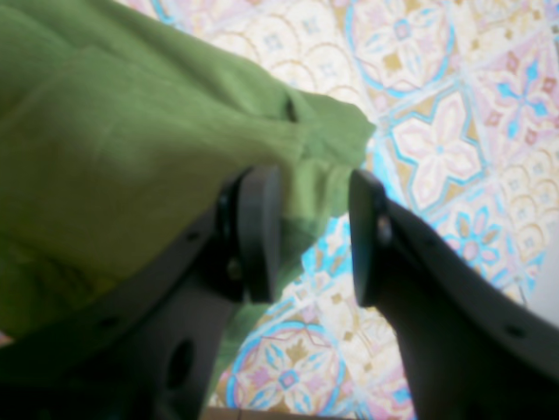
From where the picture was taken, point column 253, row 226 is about 3.5 inches away.
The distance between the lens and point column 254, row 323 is 8.7 inches.
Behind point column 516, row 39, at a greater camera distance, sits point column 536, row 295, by 1.6 inches.
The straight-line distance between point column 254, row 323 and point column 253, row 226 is 6.0 inches.
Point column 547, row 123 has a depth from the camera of 10.1 inches.
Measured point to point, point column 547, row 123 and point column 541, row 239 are 4.1 inches apart.
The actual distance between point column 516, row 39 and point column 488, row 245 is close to 6.6 inches.
